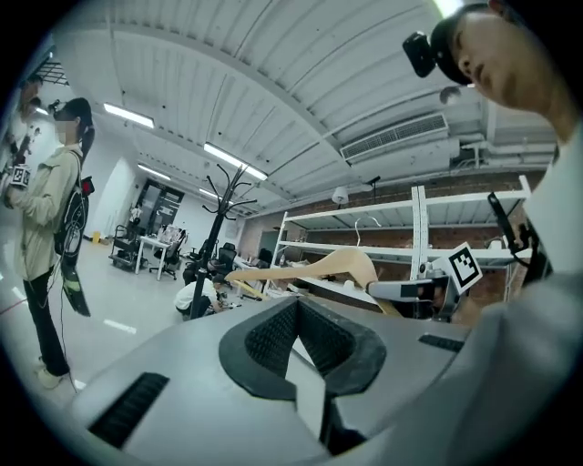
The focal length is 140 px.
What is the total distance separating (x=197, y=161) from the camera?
2.93 m

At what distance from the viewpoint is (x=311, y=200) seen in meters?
3.09

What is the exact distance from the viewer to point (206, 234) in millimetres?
5158

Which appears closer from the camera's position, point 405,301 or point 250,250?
point 405,301

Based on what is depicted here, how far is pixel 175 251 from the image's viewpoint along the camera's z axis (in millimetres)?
2514

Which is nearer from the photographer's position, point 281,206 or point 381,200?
point 381,200

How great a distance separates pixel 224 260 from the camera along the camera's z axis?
355.3cm

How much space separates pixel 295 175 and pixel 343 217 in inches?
63.71

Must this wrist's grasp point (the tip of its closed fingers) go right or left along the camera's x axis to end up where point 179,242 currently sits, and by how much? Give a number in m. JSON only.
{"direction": "left", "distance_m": 2.591}

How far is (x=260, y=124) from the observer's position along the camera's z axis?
1669 mm

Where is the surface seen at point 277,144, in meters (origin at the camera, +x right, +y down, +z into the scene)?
(-0.247, -1.423, 2.023)

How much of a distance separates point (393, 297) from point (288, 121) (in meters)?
2.12

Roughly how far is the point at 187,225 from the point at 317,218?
5387 mm

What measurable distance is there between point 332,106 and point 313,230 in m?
2.06

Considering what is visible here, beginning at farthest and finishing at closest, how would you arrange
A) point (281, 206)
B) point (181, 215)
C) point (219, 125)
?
point (181, 215) > point (281, 206) > point (219, 125)

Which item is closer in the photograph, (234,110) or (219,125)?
(234,110)

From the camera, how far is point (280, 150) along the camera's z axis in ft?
7.10

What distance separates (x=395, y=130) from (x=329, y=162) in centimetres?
121.2

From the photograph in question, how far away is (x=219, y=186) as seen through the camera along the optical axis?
4236mm

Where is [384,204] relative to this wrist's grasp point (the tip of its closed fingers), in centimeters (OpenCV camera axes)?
(88.1, -31.0, 105.6)

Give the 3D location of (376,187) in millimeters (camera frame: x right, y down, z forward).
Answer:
(1319, -690, 1905)

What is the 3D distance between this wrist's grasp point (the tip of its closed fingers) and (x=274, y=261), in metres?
2.24

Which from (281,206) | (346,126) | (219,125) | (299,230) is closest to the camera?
(346,126)

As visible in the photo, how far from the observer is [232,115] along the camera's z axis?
61.30 inches

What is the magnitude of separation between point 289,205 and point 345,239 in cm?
202.8

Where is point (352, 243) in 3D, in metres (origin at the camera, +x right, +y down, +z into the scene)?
(0.902, 0.191, 1.978)

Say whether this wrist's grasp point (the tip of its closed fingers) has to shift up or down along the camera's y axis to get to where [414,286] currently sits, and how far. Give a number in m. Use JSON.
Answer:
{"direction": "down", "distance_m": 0.027}
